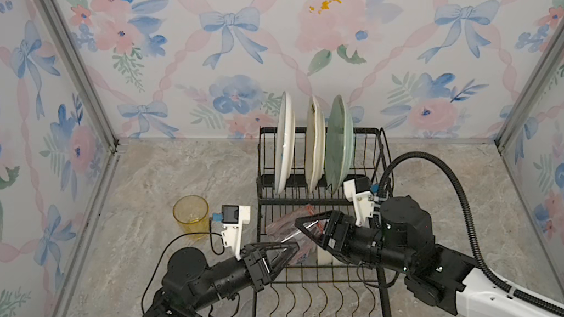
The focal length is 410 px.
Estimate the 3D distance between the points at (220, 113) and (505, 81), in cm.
79.2
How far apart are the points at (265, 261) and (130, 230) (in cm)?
49.5
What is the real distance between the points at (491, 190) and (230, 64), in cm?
78.2
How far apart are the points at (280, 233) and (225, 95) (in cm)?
54.5
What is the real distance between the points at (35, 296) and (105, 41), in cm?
61.3
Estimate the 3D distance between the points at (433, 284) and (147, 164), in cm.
87.3
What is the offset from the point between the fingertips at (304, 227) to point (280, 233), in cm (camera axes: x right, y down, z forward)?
-4.3, 1.1, 0.0
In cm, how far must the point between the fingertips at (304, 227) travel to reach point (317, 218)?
6.4
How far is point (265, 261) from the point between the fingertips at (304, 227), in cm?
10.3
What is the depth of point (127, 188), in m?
1.121
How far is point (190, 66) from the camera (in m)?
1.070
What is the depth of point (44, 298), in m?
0.935
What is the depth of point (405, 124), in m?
1.232
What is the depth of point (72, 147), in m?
1.064
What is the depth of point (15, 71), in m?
0.830
